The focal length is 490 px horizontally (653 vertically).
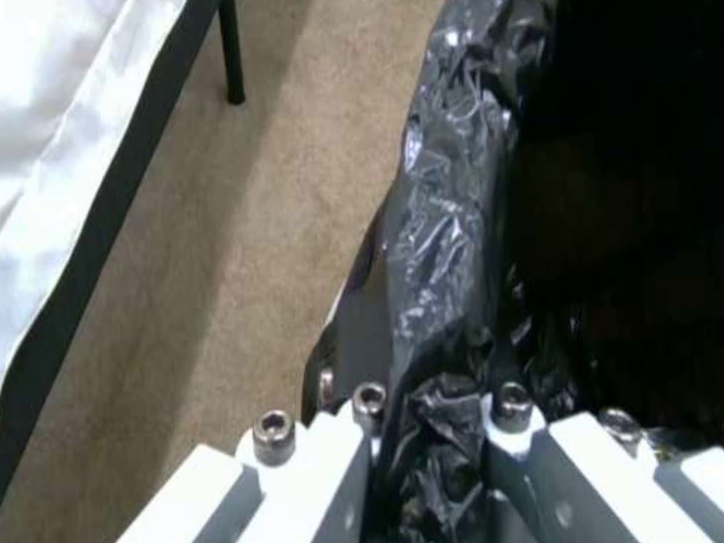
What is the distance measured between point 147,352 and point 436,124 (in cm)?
51.1

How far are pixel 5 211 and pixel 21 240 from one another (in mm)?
15

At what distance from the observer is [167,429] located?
0.519 metres

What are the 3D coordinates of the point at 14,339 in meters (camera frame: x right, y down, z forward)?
(-0.148, 0.022, 0.209)

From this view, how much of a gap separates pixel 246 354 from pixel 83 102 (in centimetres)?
36.3

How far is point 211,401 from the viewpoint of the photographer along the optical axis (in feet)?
1.756

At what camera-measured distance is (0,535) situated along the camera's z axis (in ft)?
1.507

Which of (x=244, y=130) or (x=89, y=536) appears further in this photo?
(x=244, y=130)

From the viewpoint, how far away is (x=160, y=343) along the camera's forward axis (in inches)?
21.86

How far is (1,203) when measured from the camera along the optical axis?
0.184m

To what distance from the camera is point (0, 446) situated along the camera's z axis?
0.278m

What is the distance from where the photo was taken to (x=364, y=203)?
67.6cm

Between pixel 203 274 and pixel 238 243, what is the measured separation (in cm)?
5.3

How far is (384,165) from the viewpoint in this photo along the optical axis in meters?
0.710

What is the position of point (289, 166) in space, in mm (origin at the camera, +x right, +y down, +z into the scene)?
(-100, -110, 686)

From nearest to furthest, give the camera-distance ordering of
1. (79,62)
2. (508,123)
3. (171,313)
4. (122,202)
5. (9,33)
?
(508,123)
(9,33)
(79,62)
(122,202)
(171,313)

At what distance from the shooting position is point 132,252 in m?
0.599

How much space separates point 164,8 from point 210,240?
355mm

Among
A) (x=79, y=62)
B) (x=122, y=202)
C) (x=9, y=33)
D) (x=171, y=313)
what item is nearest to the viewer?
(x=9, y=33)

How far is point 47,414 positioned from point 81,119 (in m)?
0.385

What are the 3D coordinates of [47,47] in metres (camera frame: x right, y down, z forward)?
(-0.122, -0.065, 0.191)

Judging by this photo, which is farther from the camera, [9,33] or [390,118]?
[390,118]

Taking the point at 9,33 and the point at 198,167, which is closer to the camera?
the point at 9,33
